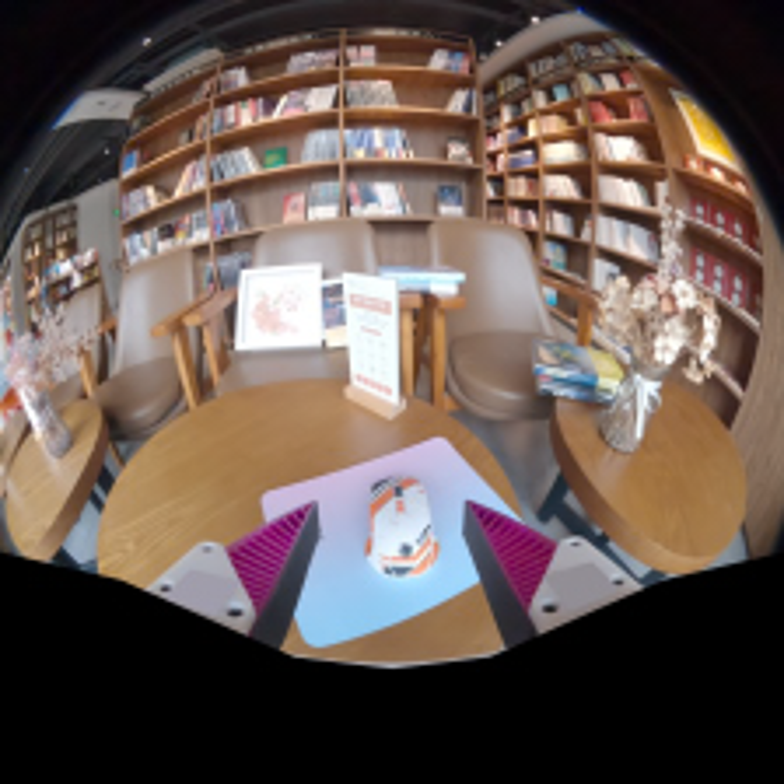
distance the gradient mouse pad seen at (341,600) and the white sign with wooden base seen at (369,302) That's roughly 36.7 cm.
